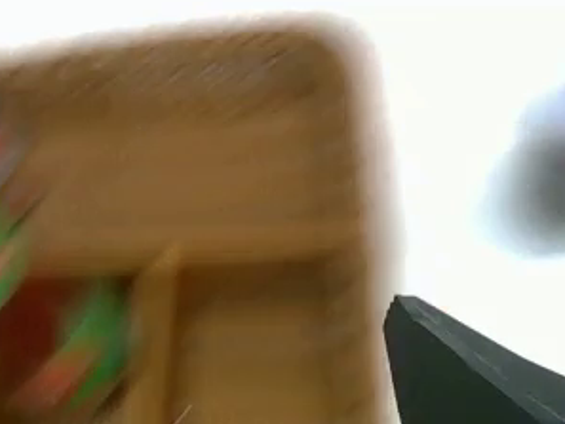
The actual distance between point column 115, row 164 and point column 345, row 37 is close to 149 millimetres.
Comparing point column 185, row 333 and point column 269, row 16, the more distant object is point column 269, row 16.
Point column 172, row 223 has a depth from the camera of 408 millimetres.
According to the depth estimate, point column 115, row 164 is 430 millimetres from the camera.
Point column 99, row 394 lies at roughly 350 millimetres from the camera.
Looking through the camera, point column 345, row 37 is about 383 millimetres away.
